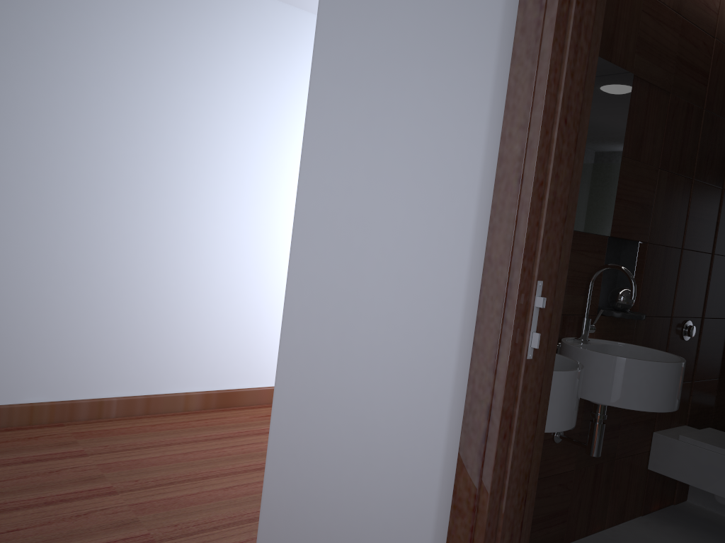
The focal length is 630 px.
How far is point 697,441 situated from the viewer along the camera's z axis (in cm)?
277

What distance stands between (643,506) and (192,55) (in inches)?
128

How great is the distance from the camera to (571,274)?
2.35 metres

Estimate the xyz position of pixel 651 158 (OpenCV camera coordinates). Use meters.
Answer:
(1.20, -0.47, 2.61)

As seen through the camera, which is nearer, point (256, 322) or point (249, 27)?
point (249, 27)

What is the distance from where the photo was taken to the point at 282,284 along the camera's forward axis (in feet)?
13.1

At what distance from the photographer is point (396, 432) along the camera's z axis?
1.35 metres

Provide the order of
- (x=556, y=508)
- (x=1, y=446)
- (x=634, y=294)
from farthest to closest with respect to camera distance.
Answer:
(x=1, y=446)
(x=556, y=508)
(x=634, y=294)

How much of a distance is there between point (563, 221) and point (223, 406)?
3103mm

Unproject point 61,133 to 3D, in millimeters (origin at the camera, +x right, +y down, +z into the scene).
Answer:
(-1482, -683, 3096)

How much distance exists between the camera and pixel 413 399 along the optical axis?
1314mm

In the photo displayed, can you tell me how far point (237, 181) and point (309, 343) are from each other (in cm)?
229

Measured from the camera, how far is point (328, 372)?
1.55 metres

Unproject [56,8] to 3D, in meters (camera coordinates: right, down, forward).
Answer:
(-1.47, -1.26, 3.02)

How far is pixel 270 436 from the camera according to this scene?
5.74 feet

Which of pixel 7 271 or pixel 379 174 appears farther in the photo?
pixel 7 271

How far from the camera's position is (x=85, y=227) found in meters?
3.22

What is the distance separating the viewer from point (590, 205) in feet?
7.77

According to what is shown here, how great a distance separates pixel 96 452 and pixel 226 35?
91.4 inches

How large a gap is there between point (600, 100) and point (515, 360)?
1.59m

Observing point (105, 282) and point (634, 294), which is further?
point (105, 282)

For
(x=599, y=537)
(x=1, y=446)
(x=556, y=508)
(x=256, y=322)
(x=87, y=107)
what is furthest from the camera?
(x=256, y=322)

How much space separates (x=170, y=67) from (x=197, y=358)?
5.39ft
